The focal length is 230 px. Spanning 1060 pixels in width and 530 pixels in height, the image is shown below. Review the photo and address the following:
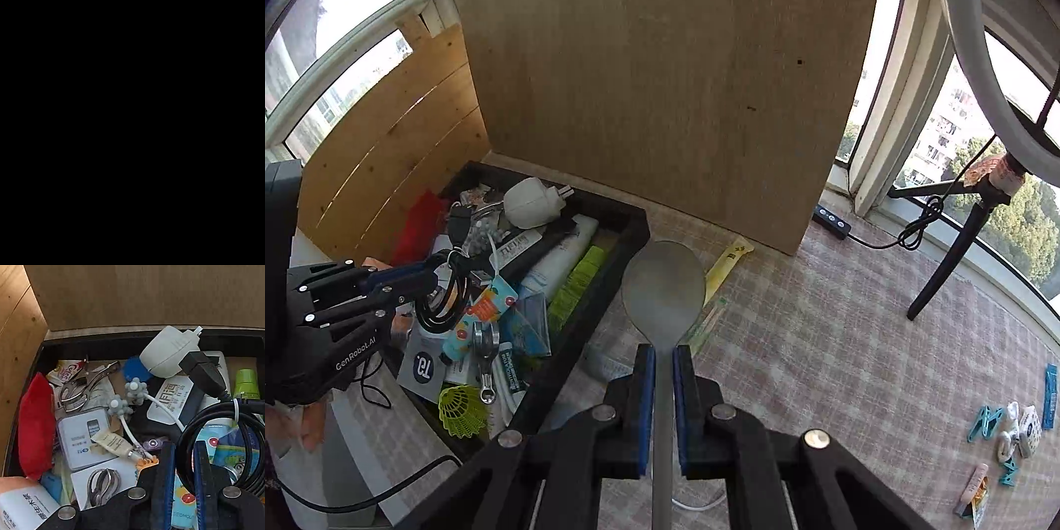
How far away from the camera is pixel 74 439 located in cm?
26.9

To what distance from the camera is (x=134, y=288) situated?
0.321 meters

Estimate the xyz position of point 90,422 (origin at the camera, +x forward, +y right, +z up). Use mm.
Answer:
(276, -52, -30)

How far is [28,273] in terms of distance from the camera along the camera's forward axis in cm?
33.3

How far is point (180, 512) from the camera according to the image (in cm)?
18.9

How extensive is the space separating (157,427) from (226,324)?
0.208 metres

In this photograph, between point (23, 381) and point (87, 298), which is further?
point (23, 381)

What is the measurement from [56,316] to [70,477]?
0.947 ft

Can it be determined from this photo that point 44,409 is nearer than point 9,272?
Yes

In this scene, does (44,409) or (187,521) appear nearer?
(187,521)

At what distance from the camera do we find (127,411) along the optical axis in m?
0.261

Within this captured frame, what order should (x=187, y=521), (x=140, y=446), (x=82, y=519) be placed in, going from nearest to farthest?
(x=82, y=519) < (x=187, y=521) < (x=140, y=446)

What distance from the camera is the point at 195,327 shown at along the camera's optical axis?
34.6 cm

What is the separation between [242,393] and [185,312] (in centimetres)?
16.0

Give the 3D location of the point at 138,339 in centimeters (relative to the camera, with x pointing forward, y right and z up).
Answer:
(30.9, 0.6, 7.9)

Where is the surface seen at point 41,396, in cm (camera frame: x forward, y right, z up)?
(25.1, -10.7, 0.0)

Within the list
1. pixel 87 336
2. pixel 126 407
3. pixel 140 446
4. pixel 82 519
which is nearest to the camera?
pixel 82 519

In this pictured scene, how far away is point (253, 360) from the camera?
0.291 m

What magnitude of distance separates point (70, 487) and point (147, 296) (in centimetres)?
29.1

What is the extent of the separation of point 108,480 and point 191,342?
0.178 metres

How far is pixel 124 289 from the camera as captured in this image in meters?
0.326

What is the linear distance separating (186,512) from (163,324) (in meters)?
0.287

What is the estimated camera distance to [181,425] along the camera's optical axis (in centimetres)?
23.3
